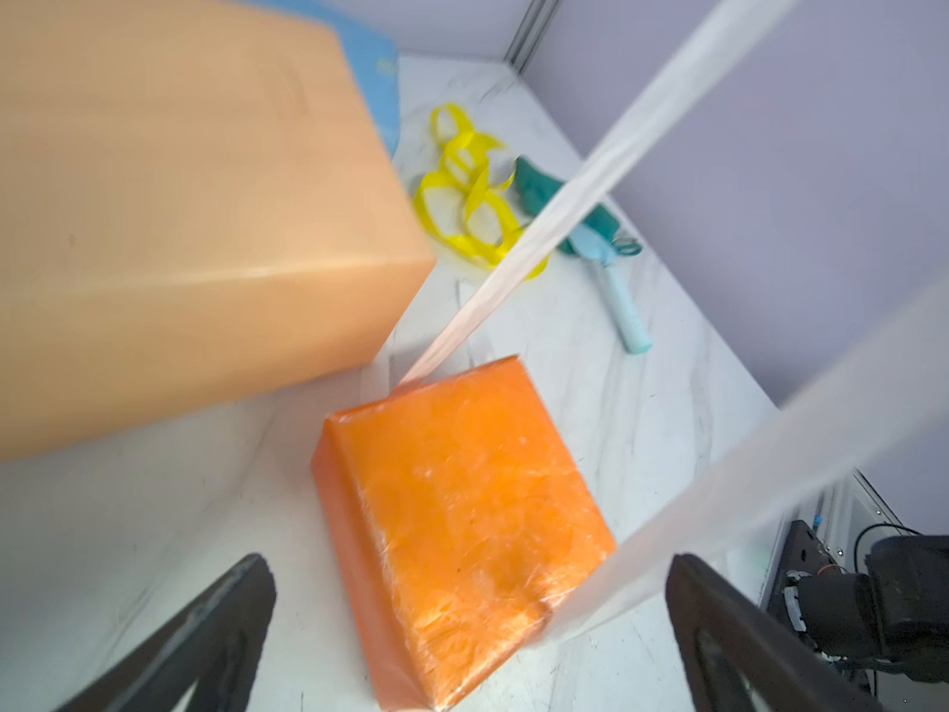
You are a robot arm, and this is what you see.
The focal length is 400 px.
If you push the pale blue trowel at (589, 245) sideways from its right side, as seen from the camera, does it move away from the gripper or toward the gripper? Toward the gripper
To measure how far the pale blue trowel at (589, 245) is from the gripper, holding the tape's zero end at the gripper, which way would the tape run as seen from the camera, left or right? Right
